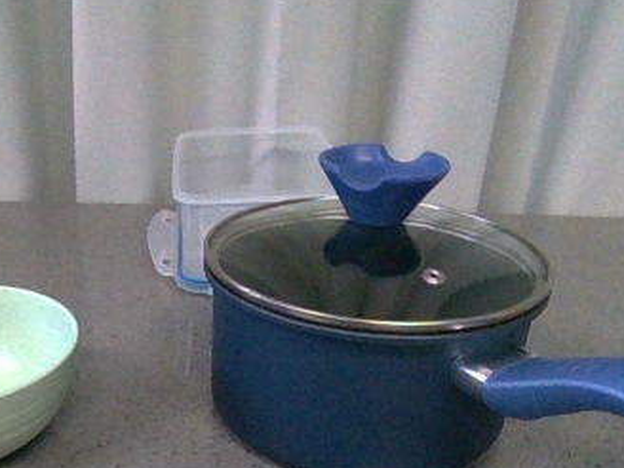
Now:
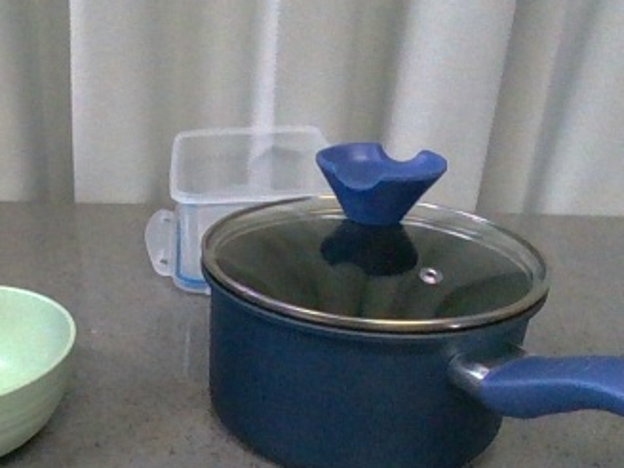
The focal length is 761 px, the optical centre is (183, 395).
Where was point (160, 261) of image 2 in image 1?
[162, 261]
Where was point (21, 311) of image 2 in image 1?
[23, 311]
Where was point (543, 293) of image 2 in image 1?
[545, 295]
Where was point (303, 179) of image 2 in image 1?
[306, 180]
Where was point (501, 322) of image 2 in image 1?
[503, 323]
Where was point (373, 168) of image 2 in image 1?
[376, 169]
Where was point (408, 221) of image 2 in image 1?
[410, 222]
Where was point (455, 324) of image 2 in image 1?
[458, 325]
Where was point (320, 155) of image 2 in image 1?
[323, 155]
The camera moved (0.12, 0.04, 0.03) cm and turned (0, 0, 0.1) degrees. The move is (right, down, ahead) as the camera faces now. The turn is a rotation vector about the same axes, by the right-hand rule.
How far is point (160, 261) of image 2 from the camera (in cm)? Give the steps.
In image 1: (162, 261)
Lens distortion: small
With the camera's turn undone = (162, 261) rotated by (0, 0, -0.1) degrees = (162, 261)
Disparity in x = 162 - 160 = 2 px, too small to triangulate
Estimated depth ≈ 60.5 cm
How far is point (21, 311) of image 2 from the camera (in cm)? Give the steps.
In image 1: (23, 311)
Lens distortion: small
With the camera's turn undone = (23, 311) rotated by (0, 0, -0.1) degrees = (23, 311)
Disparity in x = 23 - 21 = 2 px, too small to triangulate
Estimated depth ≈ 42.5 cm
